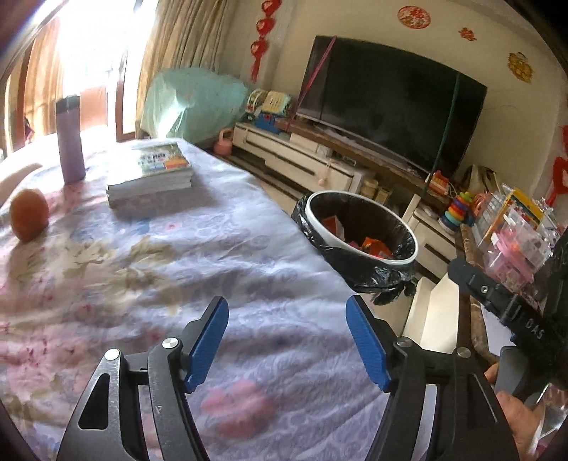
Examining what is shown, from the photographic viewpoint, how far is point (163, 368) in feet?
0.17

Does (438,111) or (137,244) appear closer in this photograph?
(137,244)

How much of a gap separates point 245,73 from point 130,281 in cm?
214.0

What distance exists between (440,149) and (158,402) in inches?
49.85

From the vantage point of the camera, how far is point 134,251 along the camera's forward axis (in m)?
0.20

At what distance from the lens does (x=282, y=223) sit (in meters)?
0.30

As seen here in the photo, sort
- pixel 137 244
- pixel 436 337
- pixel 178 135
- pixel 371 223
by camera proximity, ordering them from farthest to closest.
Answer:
pixel 178 135 → pixel 436 337 → pixel 371 223 → pixel 137 244

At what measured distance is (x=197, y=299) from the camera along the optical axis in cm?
18.2

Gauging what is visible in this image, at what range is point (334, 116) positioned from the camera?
1.28 meters

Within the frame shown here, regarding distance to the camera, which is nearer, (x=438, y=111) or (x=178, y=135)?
(x=438, y=111)

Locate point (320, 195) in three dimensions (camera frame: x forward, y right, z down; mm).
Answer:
(374, 62, -80)

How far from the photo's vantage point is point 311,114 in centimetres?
137.0

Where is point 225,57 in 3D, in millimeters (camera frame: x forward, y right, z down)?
(1694, -640, -1995)

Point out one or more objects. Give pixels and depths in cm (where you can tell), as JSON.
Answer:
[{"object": "white cabinet", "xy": [312, 164], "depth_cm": 128.1}, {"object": "purple bottle", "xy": [70, 140]}, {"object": "TV", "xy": [390, 99], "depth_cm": 98.3}, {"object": "flowered tablecloth", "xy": [159, 255], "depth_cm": 20.7}, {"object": "round bin", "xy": [359, 243]}]

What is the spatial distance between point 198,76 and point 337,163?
4.964ft

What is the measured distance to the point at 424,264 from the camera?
105.3cm

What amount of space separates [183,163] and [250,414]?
14.91 inches

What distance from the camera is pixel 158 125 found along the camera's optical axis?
4.842ft
